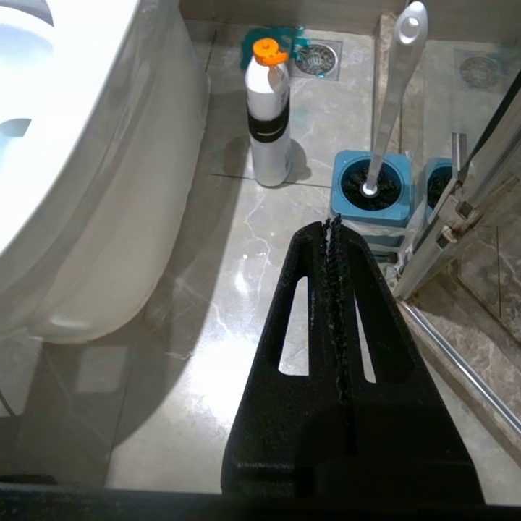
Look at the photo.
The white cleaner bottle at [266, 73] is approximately 59 millimeters in width.
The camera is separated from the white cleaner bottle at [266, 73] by 598 millimeters.
